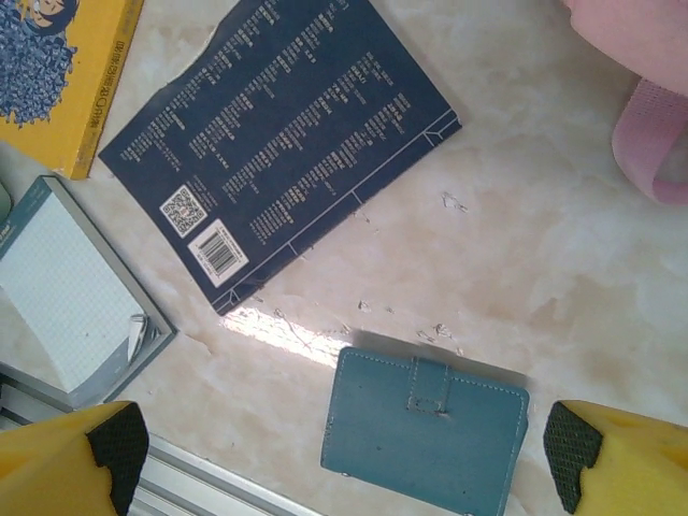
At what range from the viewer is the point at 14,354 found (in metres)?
0.341

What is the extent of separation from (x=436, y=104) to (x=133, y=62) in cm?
20.2

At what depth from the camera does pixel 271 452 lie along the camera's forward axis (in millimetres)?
282

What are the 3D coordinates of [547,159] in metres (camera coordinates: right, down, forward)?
(0.104, -0.052, 0.214)

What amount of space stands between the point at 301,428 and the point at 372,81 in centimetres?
21.4

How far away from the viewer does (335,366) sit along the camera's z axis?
0.855 feet

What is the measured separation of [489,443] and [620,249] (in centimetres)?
12.0

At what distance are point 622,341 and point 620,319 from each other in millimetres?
11

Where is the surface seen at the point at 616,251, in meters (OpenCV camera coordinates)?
(0.136, -0.006, 0.210)

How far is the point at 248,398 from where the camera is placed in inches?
11.08

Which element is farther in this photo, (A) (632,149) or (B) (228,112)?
(B) (228,112)

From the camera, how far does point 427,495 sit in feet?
0.772

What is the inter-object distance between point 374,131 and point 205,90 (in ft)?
0.342

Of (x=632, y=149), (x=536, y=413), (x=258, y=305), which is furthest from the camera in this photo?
(x=258, y=305)

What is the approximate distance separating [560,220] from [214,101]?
204 mm

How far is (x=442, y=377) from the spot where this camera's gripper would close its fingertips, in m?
0.147

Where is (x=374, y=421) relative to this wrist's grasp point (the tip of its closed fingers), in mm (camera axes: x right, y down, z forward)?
(17, 55, 145)

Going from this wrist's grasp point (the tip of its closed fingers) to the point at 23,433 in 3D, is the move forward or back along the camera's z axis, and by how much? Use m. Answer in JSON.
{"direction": "back", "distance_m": 0.018}

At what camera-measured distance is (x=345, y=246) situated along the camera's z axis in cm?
25.0

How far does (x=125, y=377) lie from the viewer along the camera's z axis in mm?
303

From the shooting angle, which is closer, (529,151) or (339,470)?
(529,151)

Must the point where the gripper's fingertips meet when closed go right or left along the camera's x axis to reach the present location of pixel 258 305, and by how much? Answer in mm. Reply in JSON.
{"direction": "left", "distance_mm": 55}

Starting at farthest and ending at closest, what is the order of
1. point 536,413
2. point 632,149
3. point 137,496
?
point 137,496 → point 536,413 → point 632,149

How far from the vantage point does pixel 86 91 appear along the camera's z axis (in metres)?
0.273

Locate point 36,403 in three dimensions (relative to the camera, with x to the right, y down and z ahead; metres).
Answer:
(-0.251, 0.115, 0.341)

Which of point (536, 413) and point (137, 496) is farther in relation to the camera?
point (137, 496)

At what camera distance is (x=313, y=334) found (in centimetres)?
26.2
